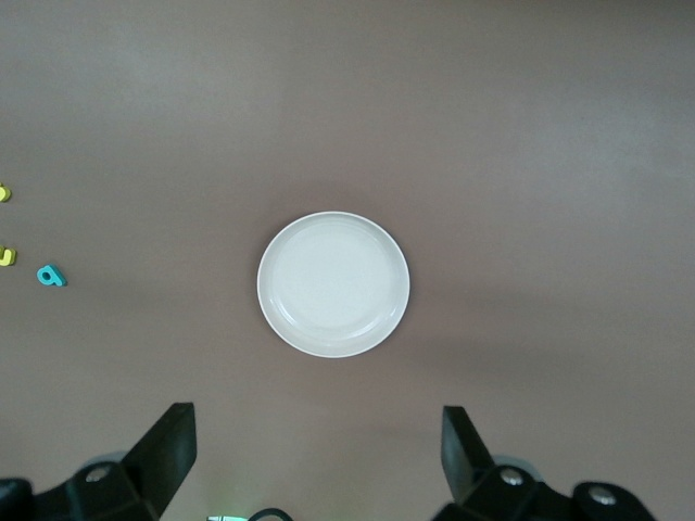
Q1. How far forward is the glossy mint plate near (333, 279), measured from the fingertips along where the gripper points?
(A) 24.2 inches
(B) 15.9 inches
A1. B

